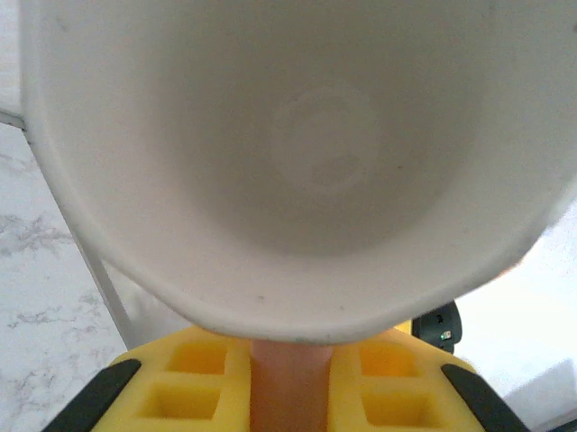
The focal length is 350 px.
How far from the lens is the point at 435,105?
8.3 centimetres

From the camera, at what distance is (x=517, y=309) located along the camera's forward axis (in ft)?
2.300

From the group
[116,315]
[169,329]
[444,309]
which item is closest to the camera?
[444,309]

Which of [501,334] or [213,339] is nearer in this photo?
[213,339]

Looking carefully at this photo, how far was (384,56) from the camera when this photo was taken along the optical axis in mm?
92

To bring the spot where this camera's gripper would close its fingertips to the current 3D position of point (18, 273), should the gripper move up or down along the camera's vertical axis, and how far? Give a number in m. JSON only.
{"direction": "down", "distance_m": 0.055}

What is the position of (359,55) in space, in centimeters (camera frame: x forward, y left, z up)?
(9.7, -2.0, 4.4)

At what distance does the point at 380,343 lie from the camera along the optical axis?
0.071 m

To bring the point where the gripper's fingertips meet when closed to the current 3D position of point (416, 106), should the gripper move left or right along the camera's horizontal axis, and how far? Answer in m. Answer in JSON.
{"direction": "right", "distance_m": 0.032}

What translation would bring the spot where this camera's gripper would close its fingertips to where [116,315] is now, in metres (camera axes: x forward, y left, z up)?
(0.591, 0.335, -0.168)

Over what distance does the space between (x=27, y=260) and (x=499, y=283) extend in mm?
841

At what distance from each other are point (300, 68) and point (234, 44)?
2.1cm

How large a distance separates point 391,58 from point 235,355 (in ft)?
0.264

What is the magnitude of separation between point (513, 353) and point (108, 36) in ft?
2.822

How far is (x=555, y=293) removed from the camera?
2.283ft

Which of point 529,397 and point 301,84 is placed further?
point 529,397

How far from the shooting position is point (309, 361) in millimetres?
68

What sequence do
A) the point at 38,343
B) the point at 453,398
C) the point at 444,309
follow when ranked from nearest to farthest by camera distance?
the point at 453,398, the point at 444,309, the point at 38,343

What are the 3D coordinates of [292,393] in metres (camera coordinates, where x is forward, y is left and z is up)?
(0.070, -0.001, -0.036)

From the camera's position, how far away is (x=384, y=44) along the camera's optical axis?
0.090 meters

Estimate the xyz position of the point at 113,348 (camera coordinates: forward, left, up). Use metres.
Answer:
(0.615, 0.306, -0.237)

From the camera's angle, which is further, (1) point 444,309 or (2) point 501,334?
(2) point 501,334

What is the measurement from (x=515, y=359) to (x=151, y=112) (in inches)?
33.50

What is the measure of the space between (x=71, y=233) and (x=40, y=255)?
10.2cm

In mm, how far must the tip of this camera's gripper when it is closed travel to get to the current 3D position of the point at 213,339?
29

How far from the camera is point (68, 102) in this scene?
0.226 ft

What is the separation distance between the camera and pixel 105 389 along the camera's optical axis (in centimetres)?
5.6
